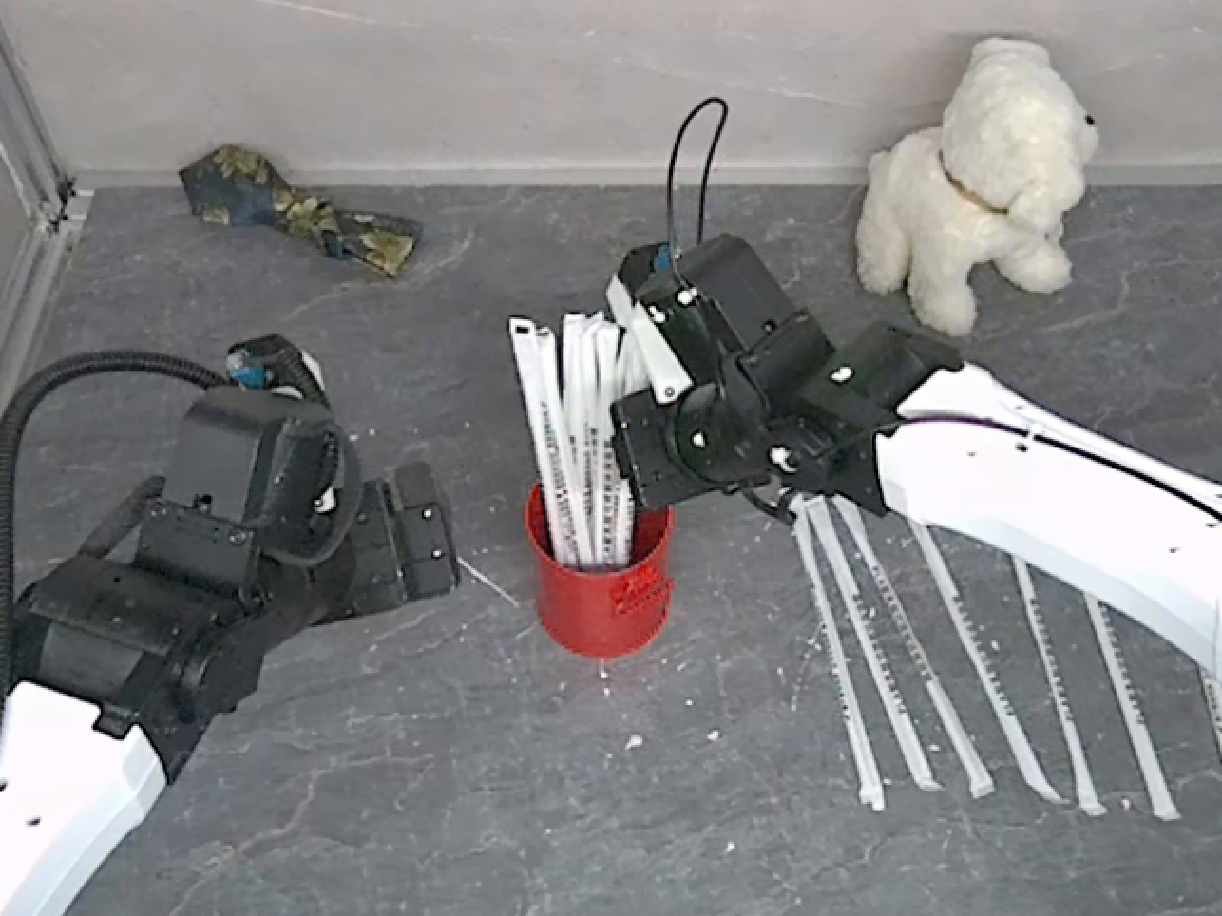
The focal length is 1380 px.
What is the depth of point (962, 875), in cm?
85.3
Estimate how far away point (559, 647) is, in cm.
95.1
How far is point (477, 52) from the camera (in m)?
1.17
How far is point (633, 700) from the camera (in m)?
0.93
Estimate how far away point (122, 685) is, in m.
0.51
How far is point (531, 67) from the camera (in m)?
1.18
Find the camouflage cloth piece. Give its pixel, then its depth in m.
(238, 183), 1.179 m
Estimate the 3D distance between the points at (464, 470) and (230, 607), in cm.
50.4
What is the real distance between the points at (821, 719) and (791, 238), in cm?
42.9
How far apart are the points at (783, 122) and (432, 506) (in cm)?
61.8
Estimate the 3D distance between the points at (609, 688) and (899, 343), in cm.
39.2
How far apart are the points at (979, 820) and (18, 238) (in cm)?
95.7
